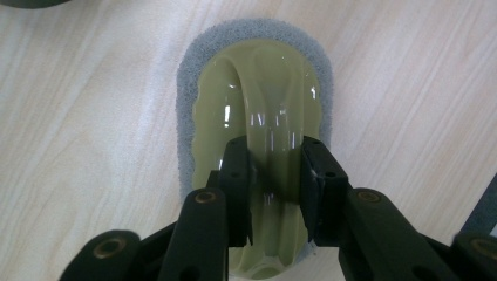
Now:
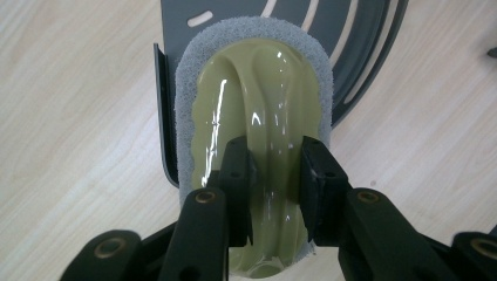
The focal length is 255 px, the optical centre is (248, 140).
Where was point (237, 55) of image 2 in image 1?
moved
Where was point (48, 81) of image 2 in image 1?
out of view
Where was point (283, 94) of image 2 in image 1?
moved
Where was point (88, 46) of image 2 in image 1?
out of view
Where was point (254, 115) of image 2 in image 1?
moved
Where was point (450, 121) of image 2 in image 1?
out of view
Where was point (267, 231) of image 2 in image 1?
moved
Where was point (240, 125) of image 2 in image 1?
moved
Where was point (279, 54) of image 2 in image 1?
moved
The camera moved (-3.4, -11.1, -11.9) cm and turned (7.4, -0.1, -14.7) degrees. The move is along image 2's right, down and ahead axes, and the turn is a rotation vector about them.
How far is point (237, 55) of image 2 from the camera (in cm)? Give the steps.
Same point in image 1: it moved, so can't triangulate
Depth by eye ≈ 9.7 cm
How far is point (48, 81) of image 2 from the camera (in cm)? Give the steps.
Same point in image 1: out of view, so can't triangulate
Depth by eye ≈ 22.7 cm
